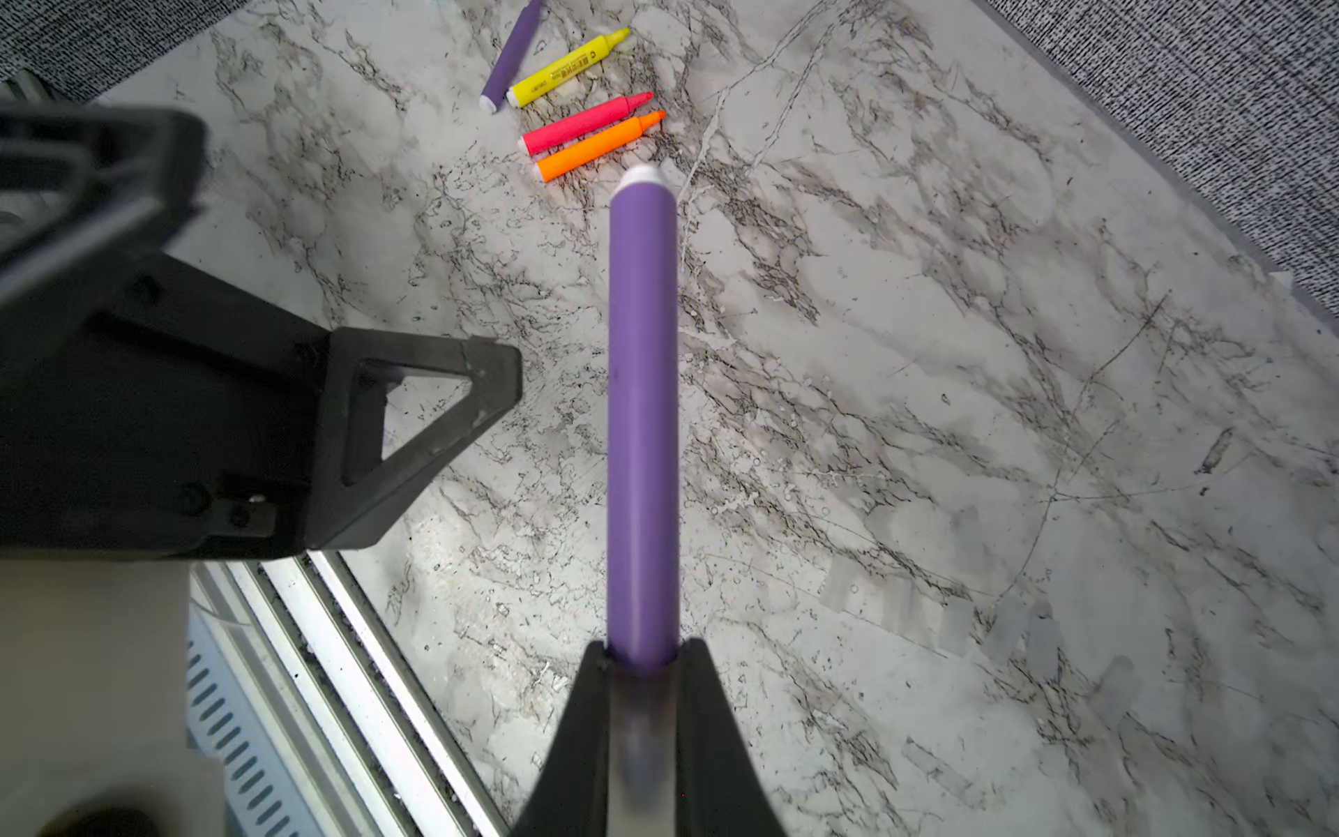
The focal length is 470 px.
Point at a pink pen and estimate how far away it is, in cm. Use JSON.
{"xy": [546, 137], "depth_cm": 39.2}
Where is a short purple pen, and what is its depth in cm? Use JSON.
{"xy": [644, 216], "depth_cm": 10.1}
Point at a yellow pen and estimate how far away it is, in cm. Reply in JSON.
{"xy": [588, 54], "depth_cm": 40.9}
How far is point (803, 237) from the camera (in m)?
0.390
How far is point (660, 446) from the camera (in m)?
0.094
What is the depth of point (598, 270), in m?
0.382
